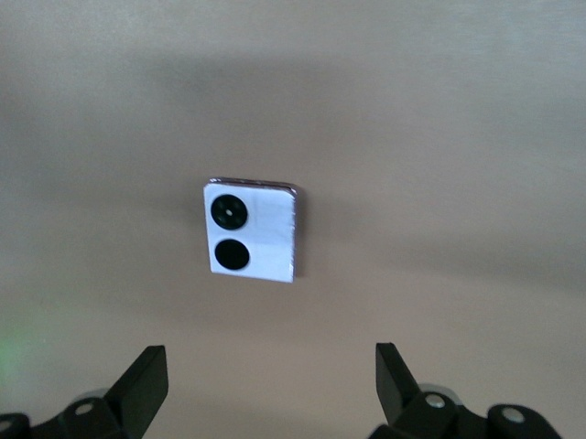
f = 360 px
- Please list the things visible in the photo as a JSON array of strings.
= ["small pale object with two black circles", "two black gripper fingers", "plain grey-beige surface"]
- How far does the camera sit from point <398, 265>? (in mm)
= 290
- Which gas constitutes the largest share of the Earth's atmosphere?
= Nitrogen
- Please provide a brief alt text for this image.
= Small pale object before a robotic gripper
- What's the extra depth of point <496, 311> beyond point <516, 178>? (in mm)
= 45
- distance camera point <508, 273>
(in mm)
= 273
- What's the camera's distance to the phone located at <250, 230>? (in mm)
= 286
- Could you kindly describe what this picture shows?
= A small, pale, roughly square object bearing two black circles rests on a plain grey-beige surface, with two black gripper fingers visible at the bottom of the frame.
